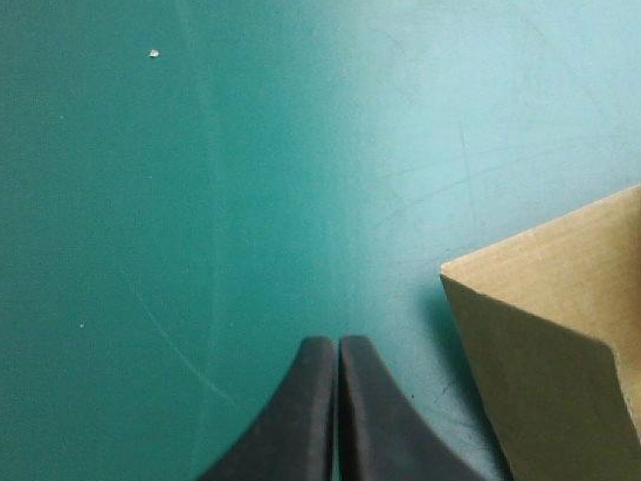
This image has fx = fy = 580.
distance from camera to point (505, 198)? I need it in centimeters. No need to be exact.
34 centimeters, roughly.
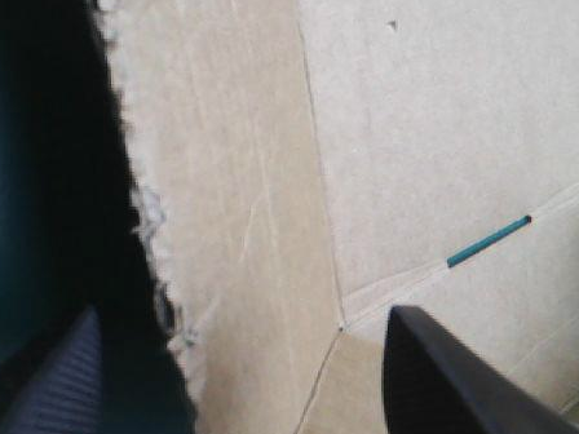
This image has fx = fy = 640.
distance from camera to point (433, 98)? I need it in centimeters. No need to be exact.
23 centimeters, roughly.
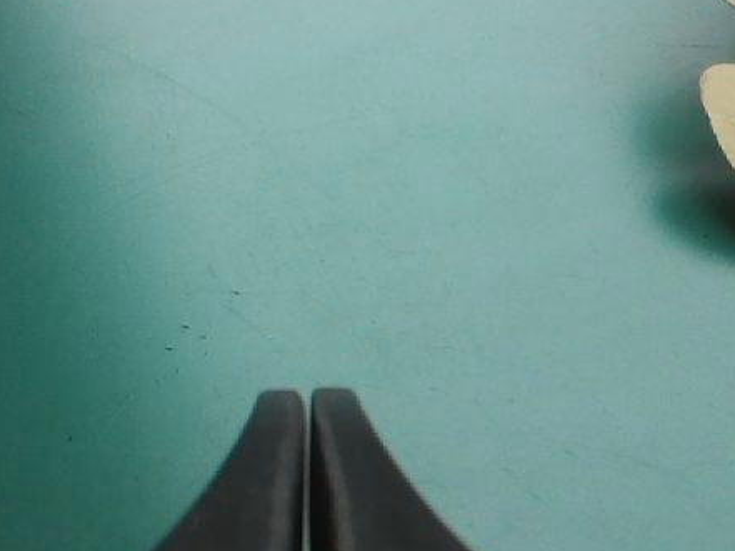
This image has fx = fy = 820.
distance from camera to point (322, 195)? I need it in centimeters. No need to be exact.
45 centimeters, roughly.
